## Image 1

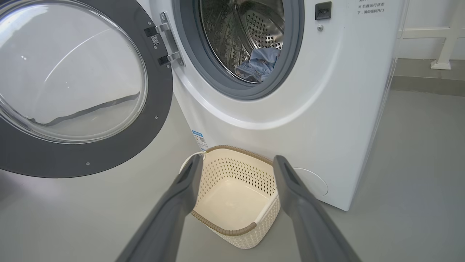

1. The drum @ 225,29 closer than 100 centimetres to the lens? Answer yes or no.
yes
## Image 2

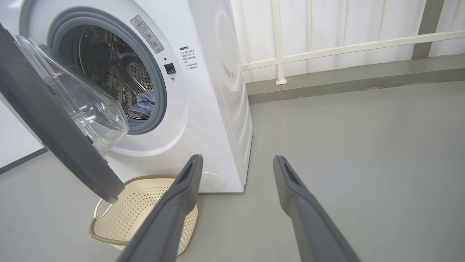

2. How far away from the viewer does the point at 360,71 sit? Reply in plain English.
Its depth is about 111 centimetres.
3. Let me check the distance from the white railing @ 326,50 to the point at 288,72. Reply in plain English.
Around 27 centimetres.
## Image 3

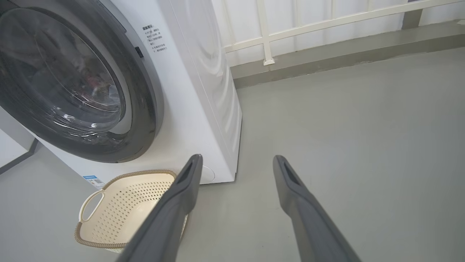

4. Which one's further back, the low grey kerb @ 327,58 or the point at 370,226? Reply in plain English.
That's the low grey kerb @ 327,58.
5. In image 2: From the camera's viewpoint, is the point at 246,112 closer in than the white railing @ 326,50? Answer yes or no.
yes
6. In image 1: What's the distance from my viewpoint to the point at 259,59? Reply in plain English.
46 centimetres or so.
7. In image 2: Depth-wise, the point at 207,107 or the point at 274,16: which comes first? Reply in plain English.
That would be the point at 207,107.
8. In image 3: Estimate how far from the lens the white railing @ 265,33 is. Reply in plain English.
The depth is 105 centimetres.
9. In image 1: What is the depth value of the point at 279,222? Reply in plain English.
Depth: 47 centimetres.
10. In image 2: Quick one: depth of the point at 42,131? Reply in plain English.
It's roughly 21 centimetres from the lens.
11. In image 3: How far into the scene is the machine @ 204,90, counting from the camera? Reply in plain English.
About 43 centimetres.
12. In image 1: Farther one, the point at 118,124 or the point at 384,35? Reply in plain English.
The point at 118,124 sits farther back.
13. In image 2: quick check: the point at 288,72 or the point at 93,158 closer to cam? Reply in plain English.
The point at 93,158 is closer to the camera.
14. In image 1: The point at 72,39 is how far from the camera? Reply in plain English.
I'd estimate 36 centimetres.
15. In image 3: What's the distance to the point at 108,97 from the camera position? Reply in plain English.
Maybe 48 centimetres.
